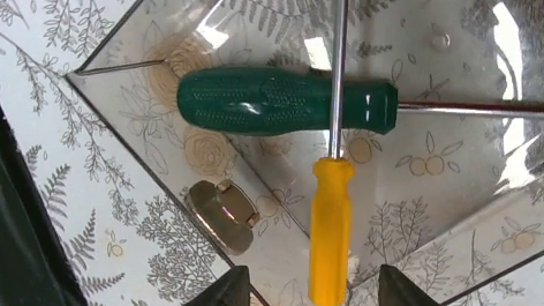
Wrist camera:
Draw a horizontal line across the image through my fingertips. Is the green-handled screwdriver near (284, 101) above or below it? above
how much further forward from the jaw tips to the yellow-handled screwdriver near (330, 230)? around 0.041 m
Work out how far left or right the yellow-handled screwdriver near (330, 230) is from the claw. right by 0.006 m
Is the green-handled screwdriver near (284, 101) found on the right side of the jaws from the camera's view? no
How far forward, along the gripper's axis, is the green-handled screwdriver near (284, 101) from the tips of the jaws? around 0.081 m
